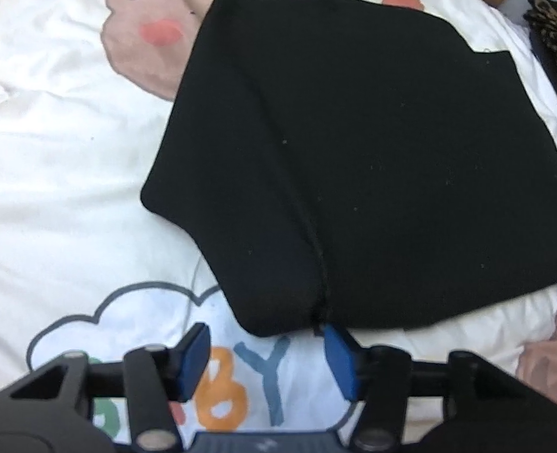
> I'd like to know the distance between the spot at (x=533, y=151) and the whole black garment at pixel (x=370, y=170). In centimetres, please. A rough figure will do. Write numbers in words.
Seventeen centimetres
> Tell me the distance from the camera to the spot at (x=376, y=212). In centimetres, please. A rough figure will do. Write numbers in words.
Twenty-two centimetres
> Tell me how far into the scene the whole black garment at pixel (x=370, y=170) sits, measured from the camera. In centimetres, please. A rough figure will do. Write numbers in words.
Twenty-three centimetres
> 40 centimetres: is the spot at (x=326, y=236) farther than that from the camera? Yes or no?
No
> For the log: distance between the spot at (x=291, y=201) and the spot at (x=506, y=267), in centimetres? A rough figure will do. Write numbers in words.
Sixteen centimetres
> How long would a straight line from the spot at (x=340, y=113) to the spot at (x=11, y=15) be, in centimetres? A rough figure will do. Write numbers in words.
Thirty-two centimetres
